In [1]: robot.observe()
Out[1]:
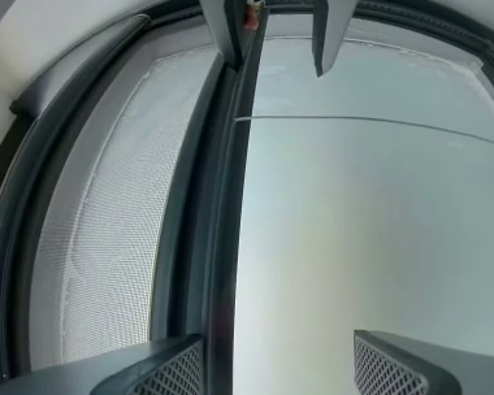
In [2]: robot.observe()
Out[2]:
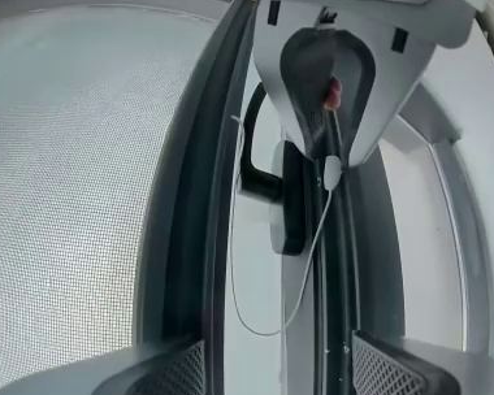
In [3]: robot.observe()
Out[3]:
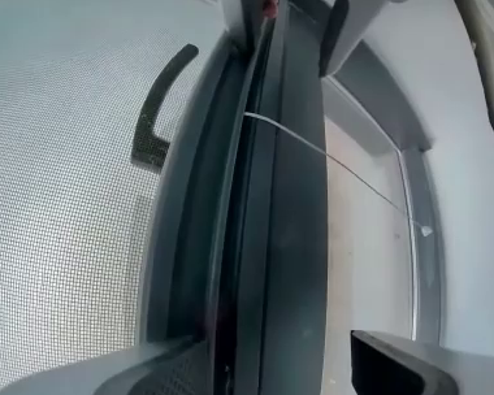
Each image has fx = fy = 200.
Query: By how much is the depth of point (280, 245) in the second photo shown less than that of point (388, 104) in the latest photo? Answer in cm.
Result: 33.4
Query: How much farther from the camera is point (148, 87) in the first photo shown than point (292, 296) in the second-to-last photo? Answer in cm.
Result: 21.2
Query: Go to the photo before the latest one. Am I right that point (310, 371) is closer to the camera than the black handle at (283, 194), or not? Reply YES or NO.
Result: YES
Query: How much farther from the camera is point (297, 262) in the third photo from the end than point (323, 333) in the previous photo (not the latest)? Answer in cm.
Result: 5.1
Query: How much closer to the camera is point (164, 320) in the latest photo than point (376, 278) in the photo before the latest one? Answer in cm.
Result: 2.8
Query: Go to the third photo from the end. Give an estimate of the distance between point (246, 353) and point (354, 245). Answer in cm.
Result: 13.9
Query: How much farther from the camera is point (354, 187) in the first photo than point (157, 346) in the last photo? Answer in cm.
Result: 10.9
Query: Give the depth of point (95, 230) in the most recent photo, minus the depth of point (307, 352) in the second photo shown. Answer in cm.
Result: 2.2
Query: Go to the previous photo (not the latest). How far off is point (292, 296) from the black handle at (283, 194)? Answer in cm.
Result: 9.3
